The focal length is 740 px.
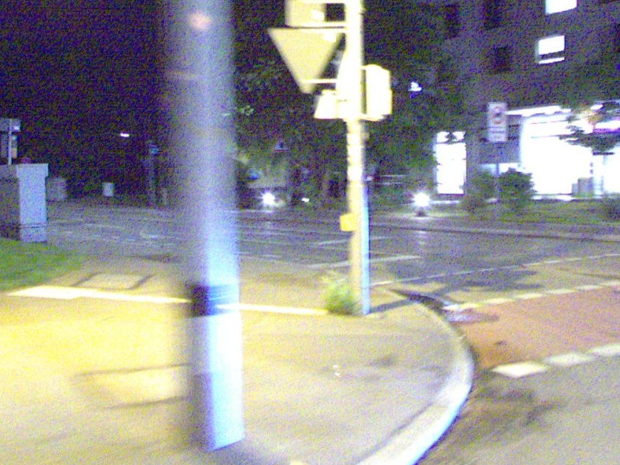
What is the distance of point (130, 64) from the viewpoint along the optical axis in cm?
5140

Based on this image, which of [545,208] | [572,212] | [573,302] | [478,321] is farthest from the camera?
[545,208]

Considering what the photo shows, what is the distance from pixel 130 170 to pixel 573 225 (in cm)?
4852

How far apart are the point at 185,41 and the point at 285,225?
20.6 metres

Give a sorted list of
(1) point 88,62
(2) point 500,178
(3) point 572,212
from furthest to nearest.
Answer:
(1) point 88,62, (3) point 572,212, (2) point 500,178

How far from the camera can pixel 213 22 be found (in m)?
4.02

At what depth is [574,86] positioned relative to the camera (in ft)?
89.0

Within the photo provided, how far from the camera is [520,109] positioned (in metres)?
36.7

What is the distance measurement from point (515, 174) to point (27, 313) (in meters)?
22.3

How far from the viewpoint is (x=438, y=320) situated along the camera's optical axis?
8.71m

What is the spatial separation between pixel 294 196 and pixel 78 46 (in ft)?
71.6

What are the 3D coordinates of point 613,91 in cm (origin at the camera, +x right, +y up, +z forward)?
(1000, 456, 2599)

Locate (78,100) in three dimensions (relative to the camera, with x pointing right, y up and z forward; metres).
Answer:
(-17.18, 9.41, 52.53)

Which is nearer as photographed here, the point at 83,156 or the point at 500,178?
the point at 500,178

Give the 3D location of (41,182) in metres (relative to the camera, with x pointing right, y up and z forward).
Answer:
(-6.64, 1.20, 17.49)

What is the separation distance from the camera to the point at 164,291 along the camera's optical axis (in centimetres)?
970

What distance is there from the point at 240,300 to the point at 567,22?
30.8 meters

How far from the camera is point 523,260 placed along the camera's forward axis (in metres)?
14.9

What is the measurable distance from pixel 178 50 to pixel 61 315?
432 cm

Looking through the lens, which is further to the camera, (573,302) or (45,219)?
(45,219)

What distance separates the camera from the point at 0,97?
193ft

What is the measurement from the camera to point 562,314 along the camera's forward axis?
9.45m

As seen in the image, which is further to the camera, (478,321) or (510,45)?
(510,45)
